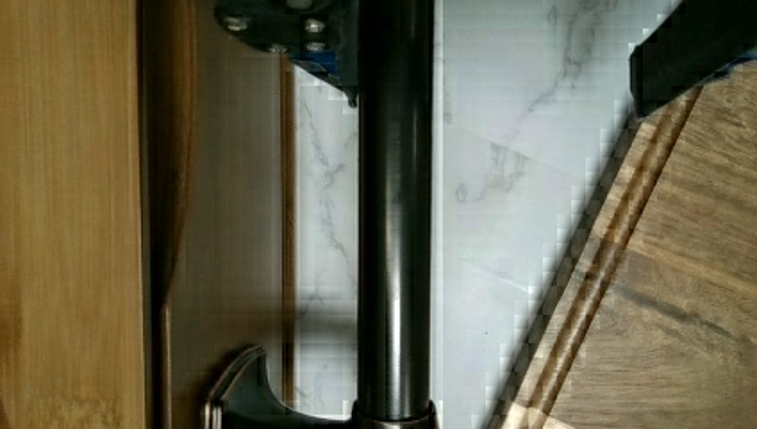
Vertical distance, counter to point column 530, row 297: 0 cm
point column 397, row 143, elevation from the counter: 8 cm
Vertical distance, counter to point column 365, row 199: 8 cm
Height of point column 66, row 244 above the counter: 13 cm
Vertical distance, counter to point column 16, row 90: 13 cm
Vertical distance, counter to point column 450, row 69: 0 cm
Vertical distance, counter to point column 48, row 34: 13 cm
